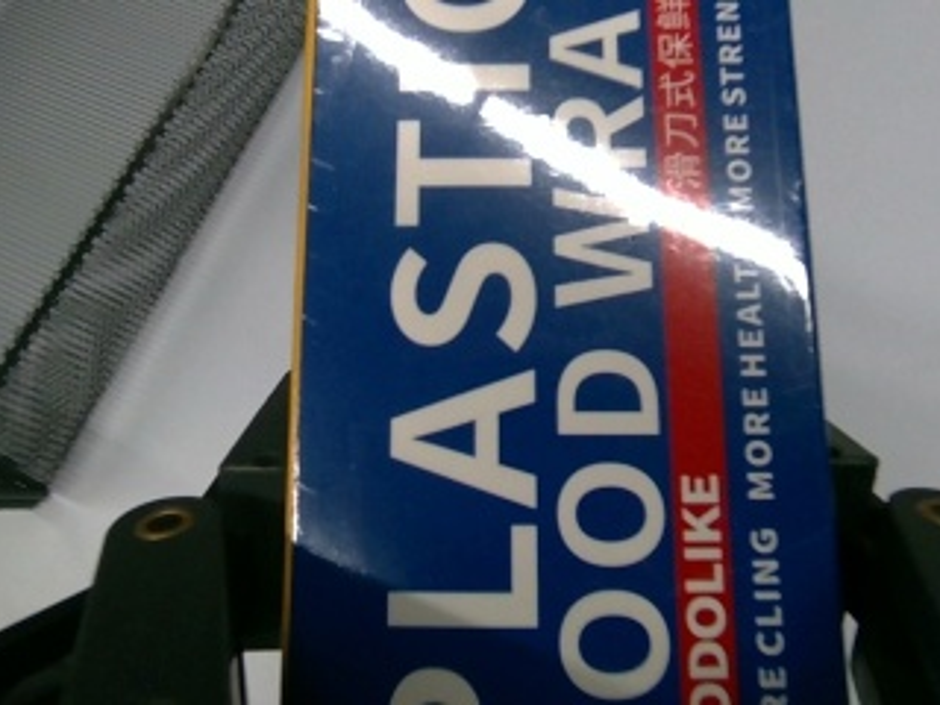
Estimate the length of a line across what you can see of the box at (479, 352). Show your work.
True span: about 5.7 cm
Edges: (295, 352), (818, 352)
Apparent span = 818 - 295 = 523 px
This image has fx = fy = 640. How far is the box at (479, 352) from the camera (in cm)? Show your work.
Depth = focal length * true span / apparent span = 640 * 5.7 / 523 = 7.0 cm
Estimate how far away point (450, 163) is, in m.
0.074
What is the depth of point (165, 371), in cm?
25.0
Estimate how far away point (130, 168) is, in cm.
20.5
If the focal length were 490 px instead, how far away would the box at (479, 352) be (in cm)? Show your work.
Depth = focal length * true span / apparent span = 490 * 5.7 / 523 = 5.3 cm
